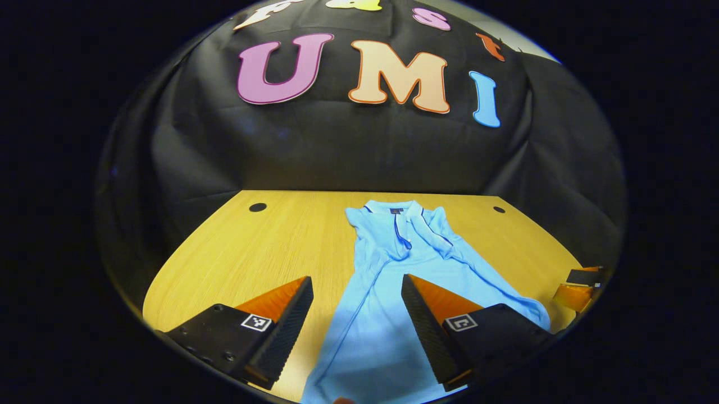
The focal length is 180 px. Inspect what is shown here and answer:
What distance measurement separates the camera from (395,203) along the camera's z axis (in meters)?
0.508

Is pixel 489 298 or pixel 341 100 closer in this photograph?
pixel 489 298

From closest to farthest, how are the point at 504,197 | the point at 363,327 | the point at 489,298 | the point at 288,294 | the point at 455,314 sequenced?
the point at 455,314, the point at 288,294, the point at 363,327, the point at 489,298, the point at 504,197

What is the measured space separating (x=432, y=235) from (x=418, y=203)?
6.34 inches

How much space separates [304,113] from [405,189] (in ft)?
1.386

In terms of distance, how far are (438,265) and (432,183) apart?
38.7 centimetres

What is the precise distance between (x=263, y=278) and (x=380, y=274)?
19.8 centimetres

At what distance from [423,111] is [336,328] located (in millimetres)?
620

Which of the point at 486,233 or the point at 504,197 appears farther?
the point at 504,197

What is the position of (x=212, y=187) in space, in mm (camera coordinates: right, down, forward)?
(-533, -72, 490)

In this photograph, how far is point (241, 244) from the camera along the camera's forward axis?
31.2cm

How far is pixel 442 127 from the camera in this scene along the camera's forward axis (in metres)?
0.485

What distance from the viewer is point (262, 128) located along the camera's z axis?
0.431 meters

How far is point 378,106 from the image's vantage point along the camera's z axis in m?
0.440

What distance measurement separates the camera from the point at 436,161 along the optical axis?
550 mm

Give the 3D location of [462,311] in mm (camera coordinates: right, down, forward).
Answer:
(61, 71, 75)

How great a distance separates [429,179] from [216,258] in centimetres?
65.9

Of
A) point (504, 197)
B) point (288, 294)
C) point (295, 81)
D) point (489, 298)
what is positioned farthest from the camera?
point (504, 197)

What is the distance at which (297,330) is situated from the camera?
88mm

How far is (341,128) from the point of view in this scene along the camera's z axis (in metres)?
0.468

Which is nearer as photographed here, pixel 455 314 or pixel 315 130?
pixel 455 314

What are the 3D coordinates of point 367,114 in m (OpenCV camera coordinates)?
(0.022, -0.292, 0.452)

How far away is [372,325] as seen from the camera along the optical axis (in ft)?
0.621
